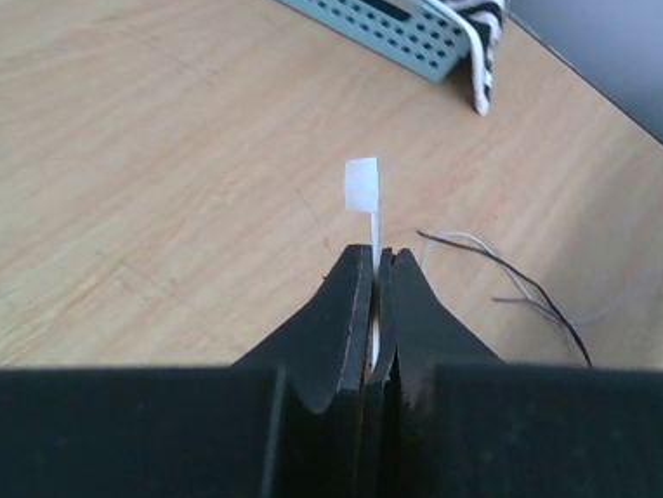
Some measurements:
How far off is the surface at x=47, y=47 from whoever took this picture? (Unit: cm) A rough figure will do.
50 centimetres from the camera.
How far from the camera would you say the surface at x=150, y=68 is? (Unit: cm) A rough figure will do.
53 centimetres from the camera.
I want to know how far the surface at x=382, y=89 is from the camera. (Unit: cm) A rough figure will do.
Maybe 61 centimetres.
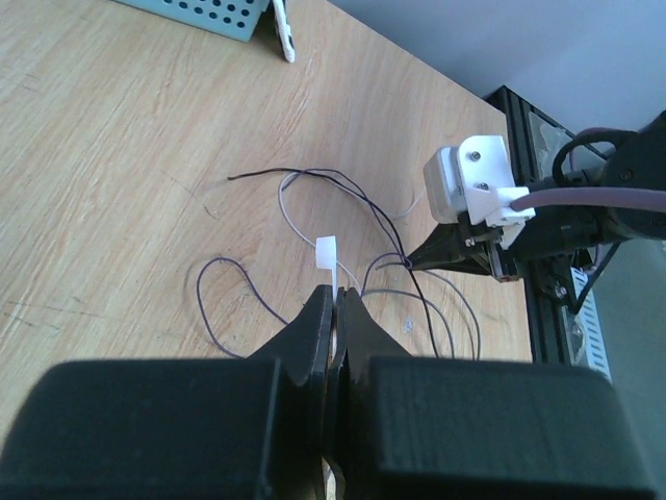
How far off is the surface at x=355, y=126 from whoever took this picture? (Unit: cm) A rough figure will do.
48 centimetres from the camera.
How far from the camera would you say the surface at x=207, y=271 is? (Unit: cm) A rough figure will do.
32 centimetres from the camera.
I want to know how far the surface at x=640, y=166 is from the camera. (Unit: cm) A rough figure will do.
Maybe 20 centimetres.
